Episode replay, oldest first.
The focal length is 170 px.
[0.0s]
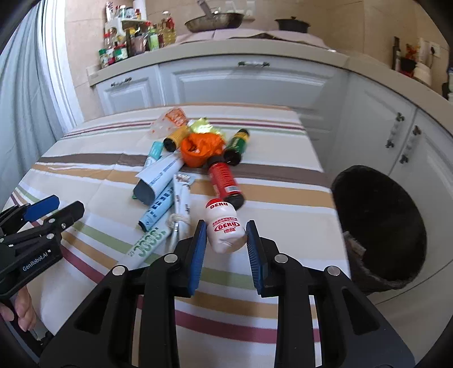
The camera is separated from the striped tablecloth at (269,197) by 17.6 cm.
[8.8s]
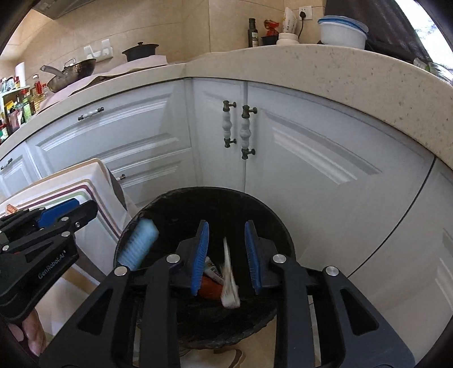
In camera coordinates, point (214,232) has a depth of 36.7 cm.
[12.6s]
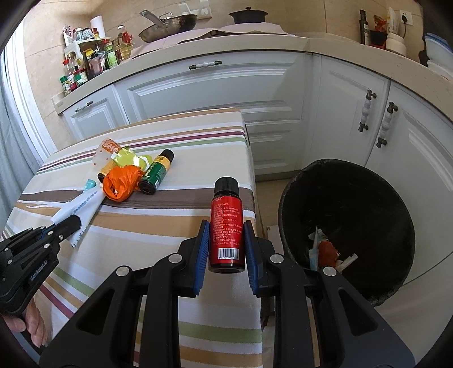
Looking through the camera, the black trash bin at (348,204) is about 32.3 cm away.
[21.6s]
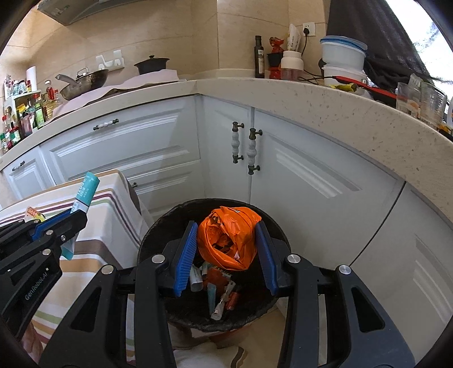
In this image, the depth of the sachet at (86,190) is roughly 12.7 cm.
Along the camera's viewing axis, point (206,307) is 32.9 cm out.
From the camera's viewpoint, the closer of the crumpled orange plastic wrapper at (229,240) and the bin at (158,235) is the crumpled orange plastic wrapper.
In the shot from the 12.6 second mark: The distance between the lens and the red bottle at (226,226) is 10.9 cm.
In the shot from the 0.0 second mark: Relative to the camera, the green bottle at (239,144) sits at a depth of 21.6 cm.
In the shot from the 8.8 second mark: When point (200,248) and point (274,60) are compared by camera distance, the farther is point (274,60).
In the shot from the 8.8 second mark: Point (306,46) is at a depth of 13.3 cm.
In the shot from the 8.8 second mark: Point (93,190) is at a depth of 26.2 cm.
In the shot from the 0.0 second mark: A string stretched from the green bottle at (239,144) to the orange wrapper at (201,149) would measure 5.1 cm.
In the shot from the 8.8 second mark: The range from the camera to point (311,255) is 28.1 cm.
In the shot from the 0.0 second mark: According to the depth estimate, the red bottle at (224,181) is 16.7 cm from the camera.
